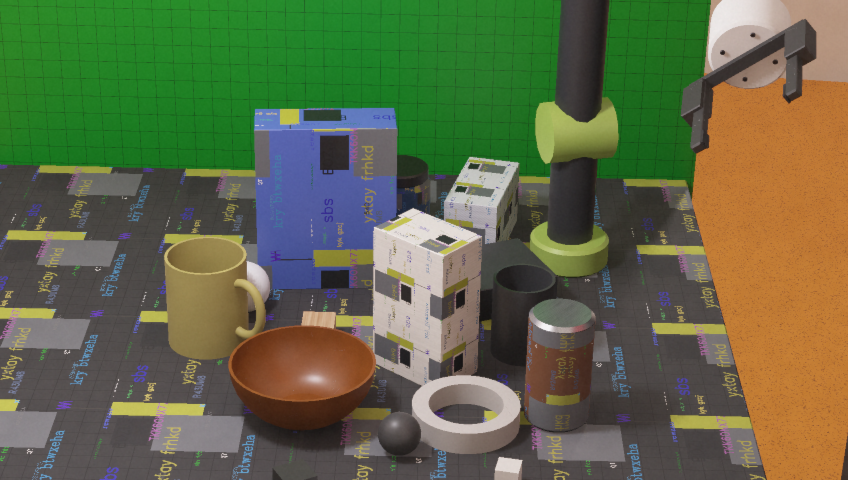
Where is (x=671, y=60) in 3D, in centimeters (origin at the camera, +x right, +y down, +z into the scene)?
(31.3, -22.7, 228.2)

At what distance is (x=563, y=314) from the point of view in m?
1.78

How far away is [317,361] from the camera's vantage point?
1.88 m

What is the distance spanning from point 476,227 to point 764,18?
1.769 feet

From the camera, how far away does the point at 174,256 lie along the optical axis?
1.94 meters

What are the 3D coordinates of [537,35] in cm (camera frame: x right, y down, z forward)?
(14.3, -25.7, 226.9)

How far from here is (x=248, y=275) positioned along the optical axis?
199.1cm

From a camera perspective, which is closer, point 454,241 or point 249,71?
point 454,241

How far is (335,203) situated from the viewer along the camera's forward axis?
6.641 feet

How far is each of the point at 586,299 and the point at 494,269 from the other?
0.11m

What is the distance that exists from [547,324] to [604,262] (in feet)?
1.23

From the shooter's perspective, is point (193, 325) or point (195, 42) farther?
point (195, 42)

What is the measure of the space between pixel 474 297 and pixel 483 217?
0.25 meters

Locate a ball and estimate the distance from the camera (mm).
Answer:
[399,433], 1748 mm

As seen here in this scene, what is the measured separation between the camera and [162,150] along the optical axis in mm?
2349

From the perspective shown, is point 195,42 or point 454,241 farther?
point 195,42

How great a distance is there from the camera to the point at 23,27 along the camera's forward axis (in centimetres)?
227.4

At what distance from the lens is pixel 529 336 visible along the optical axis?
178.8 cm
